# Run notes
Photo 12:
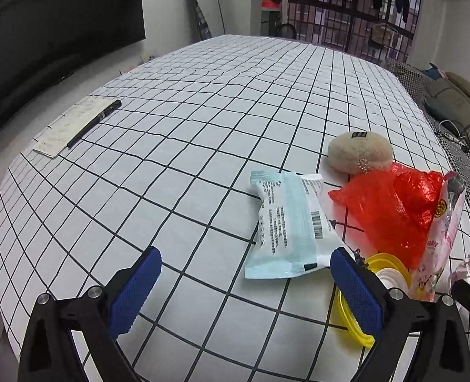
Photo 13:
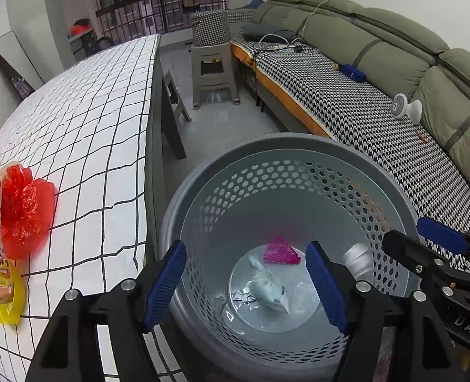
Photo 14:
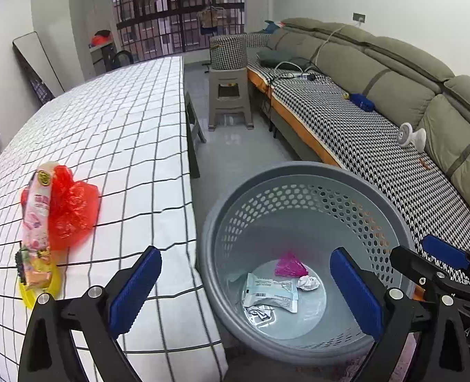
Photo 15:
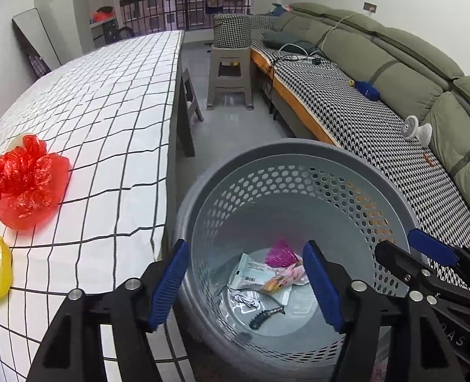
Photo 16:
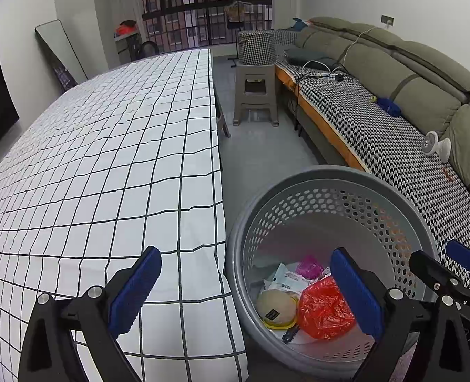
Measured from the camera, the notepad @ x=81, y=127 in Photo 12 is 28.8cm away.
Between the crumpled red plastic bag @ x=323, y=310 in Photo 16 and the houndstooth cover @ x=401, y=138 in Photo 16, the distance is 91.2cm.
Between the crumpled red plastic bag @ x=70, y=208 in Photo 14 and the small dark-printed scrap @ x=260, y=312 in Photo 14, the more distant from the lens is the small dark-printed scrap.
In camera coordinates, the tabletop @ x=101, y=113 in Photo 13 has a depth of 27.6cm.
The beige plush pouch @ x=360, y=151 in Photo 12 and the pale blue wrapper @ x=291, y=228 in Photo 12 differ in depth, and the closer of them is the pale blue wrapper.
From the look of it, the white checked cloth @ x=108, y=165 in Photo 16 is 27.7cm from the camera.
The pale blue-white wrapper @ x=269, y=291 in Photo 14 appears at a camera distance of 39.4cm.
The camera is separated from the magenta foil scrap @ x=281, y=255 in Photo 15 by 40.8cm.
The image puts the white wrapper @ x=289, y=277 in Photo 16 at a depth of 39.8cm.
